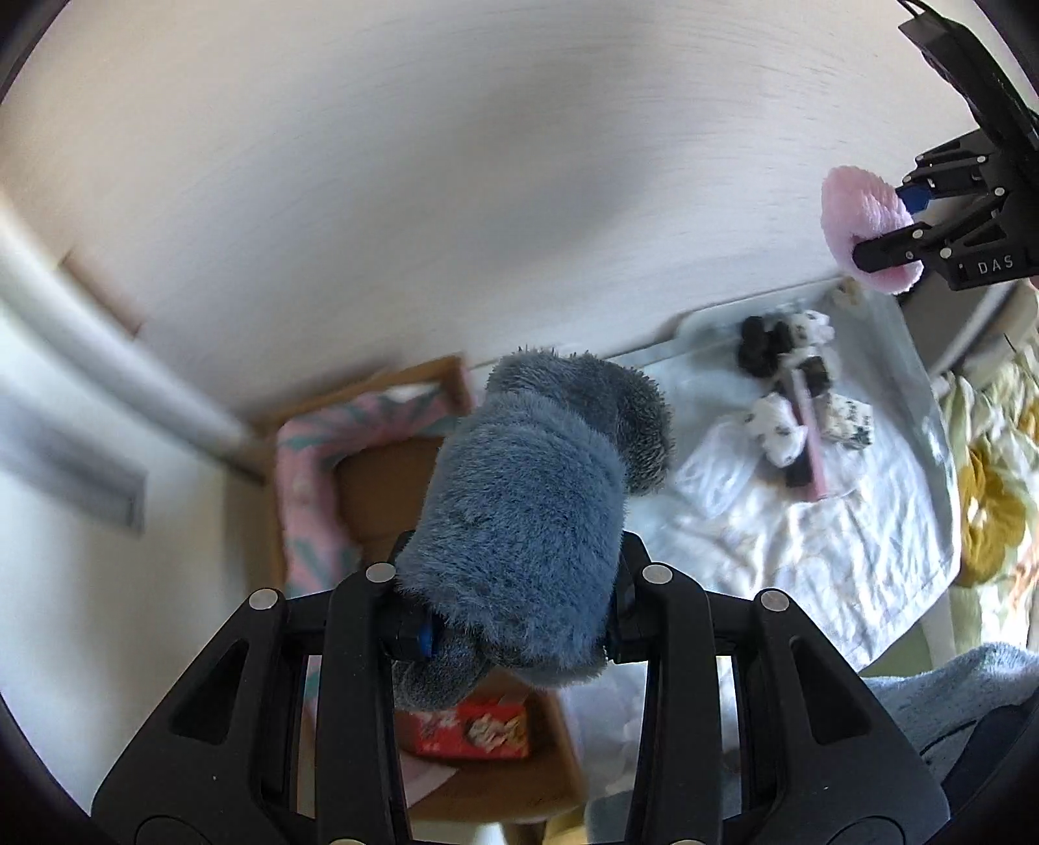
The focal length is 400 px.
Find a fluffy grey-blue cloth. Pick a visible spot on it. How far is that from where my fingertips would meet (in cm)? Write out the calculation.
Where the fingertips would meet: at (518, 522), depth ≈ 13.1 cm
Fluffy grey-blue cloth: at (526, 514), depth ≈ 8.3 cm
Forward = object depth - fingertip depth = 8.3 - 13.1 = -4.8 cm
Right of the fingertips ≈ 0.2 cm
Down from the fingertips ≈ -1.4 cm
Total distance = sqrt(forward^2 + right^2 + down^2) = sqrt((-4.8)^2 + 0.2^2 + (-1.4)^2) = 5.0 cm
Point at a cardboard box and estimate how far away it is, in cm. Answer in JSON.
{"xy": [377, 475], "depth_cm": 35.9}
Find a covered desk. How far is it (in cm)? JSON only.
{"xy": [780, 540], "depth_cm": 29.1}
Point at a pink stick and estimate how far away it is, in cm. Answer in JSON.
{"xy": [812, 442], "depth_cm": 30.8}
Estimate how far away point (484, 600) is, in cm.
7.1
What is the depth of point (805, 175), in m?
0.207
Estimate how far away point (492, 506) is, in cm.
8.4
